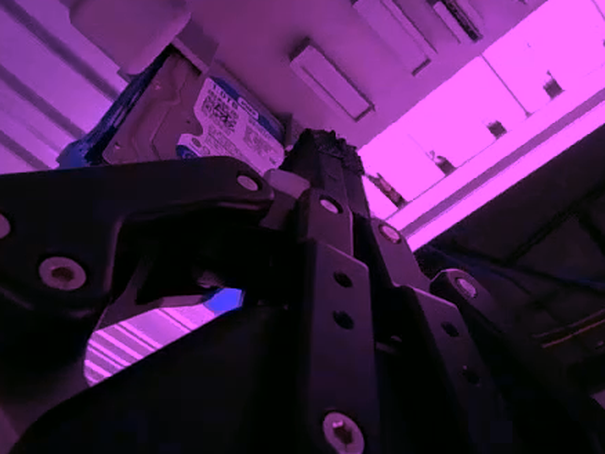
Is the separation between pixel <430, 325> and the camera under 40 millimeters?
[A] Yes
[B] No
[B] No
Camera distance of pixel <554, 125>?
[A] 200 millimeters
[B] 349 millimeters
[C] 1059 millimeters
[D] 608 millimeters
[B] 349 millimeters
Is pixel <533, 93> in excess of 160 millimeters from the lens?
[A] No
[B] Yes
[B] Yes
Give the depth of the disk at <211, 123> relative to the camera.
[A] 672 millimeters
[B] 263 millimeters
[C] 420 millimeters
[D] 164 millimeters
[B] 263 millimeters
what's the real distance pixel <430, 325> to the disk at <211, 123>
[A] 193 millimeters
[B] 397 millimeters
[A] 193 millimeters
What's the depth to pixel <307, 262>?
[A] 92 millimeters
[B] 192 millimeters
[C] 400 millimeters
[A] 92 millimeters
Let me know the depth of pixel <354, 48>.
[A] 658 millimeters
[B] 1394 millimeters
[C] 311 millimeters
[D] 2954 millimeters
[C] 311 millimeters
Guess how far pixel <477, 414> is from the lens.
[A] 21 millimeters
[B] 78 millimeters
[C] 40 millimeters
[B] 78 millimeters
